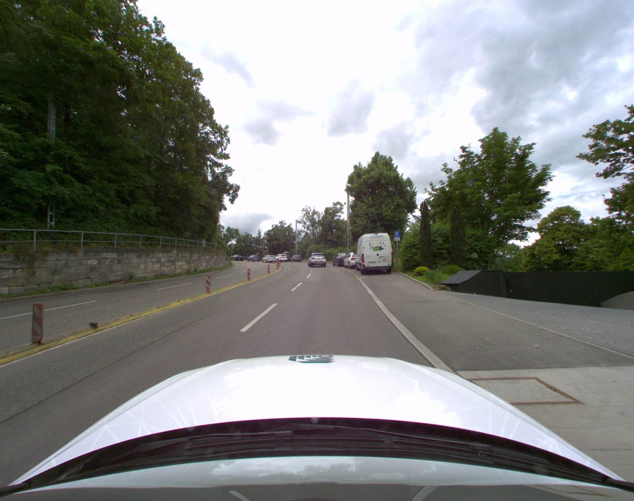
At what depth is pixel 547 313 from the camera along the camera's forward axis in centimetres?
655

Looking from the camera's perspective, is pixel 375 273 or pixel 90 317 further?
pixel 375 273

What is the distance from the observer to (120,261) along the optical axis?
14.4m

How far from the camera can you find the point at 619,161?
19068 millimetres

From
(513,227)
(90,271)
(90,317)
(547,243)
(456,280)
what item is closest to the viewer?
(90,317)

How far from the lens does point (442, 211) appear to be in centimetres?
1880

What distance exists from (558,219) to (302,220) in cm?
4805

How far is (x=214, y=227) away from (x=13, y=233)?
21086 millimetres

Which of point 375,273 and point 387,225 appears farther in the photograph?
point 387,225

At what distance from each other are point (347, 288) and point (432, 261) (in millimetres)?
6026

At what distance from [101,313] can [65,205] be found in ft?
32.3

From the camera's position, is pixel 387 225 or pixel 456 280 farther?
pixel 387 225

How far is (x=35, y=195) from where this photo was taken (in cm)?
1129

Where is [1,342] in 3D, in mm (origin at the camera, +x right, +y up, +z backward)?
(-5521, -1581, -4576)

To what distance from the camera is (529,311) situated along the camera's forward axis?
6.66 meters

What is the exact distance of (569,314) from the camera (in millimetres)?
6530

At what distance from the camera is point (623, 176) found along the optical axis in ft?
62.6

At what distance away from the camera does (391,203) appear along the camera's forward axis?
112 ft

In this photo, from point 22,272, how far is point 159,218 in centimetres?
1115

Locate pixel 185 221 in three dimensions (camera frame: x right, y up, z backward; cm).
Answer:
(-1229, 266, -2507)

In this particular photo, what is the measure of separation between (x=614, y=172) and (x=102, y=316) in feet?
96.2

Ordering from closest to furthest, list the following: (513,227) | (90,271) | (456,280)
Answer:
1. (456,280)
2. (90,271)
3. (513,227)

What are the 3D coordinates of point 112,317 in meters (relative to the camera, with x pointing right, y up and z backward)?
(-4.98, -1.60, -6.43)
